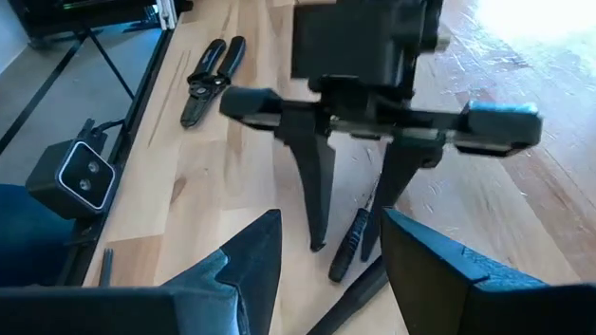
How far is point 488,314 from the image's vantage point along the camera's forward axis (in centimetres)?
5.1

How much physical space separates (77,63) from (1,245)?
200.5 cm

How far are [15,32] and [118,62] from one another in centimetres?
91.7

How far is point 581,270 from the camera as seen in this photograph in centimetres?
17.7

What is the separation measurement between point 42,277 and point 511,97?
83.8cm

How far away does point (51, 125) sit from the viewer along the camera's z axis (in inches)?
65.47

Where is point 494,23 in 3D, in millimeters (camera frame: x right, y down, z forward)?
(234, -172, 358)

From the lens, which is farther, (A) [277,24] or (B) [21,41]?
(B) [21,41]

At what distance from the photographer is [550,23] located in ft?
1.124

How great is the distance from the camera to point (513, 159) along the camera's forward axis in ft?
0.764

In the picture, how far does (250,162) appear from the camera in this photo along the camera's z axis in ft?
0.887

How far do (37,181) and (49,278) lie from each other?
58.0 cm

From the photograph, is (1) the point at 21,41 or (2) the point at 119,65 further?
(1) the point at 21,41

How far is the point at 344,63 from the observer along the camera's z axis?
0.127m

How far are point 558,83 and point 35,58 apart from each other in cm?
295.1

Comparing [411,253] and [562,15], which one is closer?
[411,253]

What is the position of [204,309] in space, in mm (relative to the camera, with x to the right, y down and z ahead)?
(-13, 21, 44)

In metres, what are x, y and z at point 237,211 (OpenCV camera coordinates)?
(-0.047, 0.034, 0.240)

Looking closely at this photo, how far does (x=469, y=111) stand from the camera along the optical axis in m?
0.157

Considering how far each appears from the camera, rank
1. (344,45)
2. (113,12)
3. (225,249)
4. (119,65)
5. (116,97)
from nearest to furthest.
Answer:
(225,249) < (344,45) < (113,12) < (116,97) < (119,65)

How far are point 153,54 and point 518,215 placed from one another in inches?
17.89

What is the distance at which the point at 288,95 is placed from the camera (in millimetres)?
323

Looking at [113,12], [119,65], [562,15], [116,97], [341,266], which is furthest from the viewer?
[119,65]
